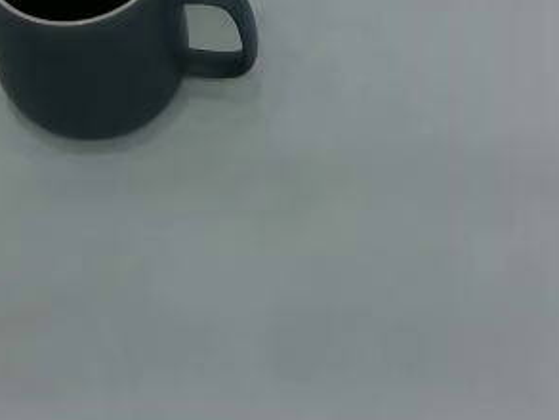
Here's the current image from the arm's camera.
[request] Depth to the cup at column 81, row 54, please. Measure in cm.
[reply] Approximately 51.3 centimetres.
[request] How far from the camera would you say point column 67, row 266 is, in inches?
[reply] That's 21.4 inches.
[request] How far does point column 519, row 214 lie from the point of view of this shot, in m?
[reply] Around 0.578 metres.
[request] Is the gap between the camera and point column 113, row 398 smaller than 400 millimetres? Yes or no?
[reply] No.
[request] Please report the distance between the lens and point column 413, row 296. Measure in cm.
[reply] I'd say 54.9 centimetres.
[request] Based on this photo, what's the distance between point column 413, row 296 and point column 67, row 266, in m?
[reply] Looks like 0.163 metres.
